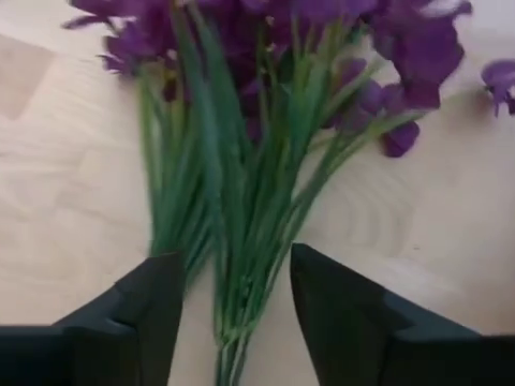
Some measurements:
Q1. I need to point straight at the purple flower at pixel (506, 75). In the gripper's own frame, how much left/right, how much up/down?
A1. 152 millimetres right, 51 millimetres up

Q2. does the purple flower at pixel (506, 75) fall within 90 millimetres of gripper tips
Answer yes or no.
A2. no

